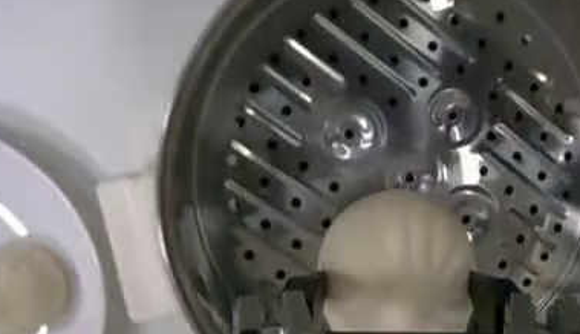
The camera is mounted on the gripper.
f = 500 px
In terms of depth, which comes first from the camera: the spot at <559, 68> or the spot at <48, 147>? The spot at <559, 68>.
Tell me the distance from the viewpoint to the perforated basket floor at <415, 143>. 12.8 inches.
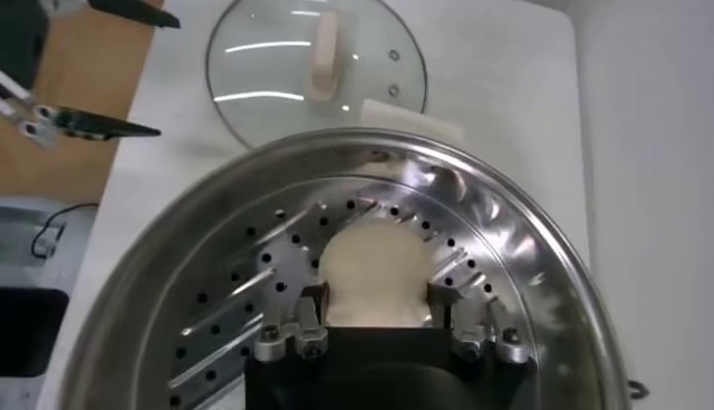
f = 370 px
In terms of depth, which comes first from the camera: the spot at <508, 69> or the cream baozi at <374, 267>? The cream baozi at <374, 267>.
Tell me the distance from the viewpoint to the spot at <567, 186>. 19.7 inches.
